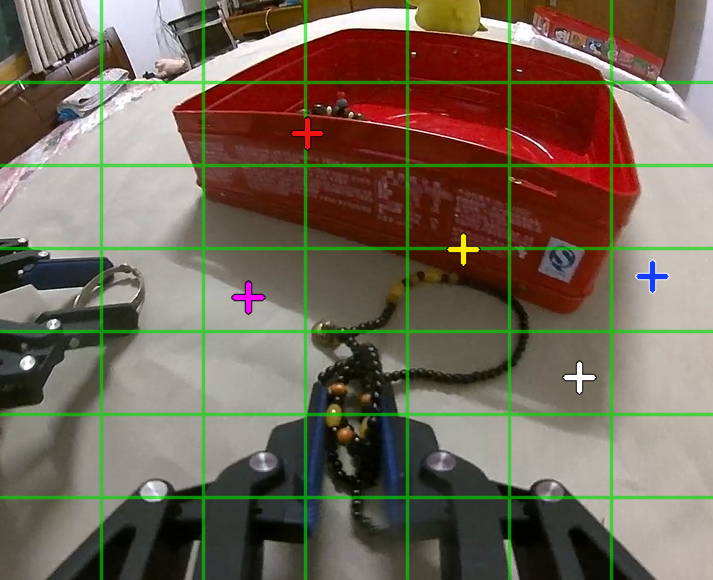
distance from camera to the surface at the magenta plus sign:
161 mm
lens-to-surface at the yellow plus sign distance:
148 mm
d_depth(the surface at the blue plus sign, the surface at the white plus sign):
29 mm
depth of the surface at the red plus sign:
143 mm
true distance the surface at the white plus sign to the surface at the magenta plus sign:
150 mm
